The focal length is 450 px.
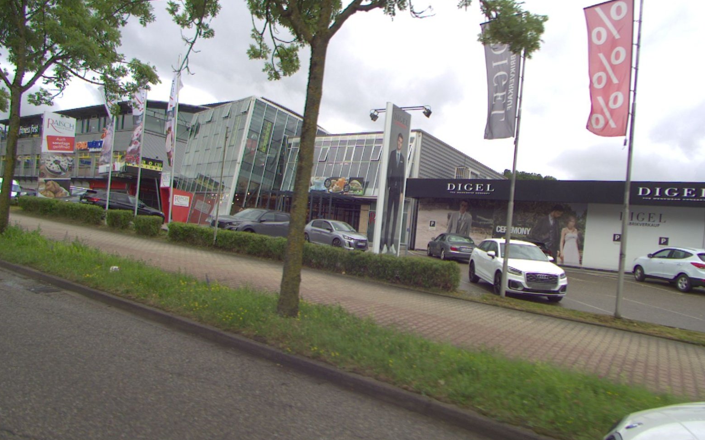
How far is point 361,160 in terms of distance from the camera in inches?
1308

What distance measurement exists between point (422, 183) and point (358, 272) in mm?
15128

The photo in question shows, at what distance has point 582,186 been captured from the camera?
2165cm

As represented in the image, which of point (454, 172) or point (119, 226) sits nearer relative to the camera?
point (119, 226)

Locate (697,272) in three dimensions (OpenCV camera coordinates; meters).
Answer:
(13.08, 1.91, 16.23)

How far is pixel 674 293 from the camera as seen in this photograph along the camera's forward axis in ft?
53.6

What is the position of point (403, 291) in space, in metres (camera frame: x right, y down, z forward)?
(1.31, 1.76, 11.31)

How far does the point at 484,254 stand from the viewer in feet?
45.0

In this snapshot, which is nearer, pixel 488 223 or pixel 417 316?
pixel 417 316

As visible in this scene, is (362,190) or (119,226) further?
(362,190)

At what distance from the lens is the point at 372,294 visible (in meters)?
10.2

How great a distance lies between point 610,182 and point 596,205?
193 cm

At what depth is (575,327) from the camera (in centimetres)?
864

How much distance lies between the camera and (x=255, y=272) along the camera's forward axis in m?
12.0

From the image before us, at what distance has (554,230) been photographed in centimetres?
2365

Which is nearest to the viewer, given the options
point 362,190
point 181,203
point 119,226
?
point 119,226

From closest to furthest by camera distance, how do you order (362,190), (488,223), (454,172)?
(488,223) → (362,190) → (454,172)

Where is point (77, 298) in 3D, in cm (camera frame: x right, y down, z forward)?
(-452, 125, 764)

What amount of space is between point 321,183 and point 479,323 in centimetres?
2727

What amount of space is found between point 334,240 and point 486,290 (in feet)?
32.5

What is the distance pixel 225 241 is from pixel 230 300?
9785 mm

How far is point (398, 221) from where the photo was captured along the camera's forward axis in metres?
14.5

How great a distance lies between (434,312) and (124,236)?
1499 cm
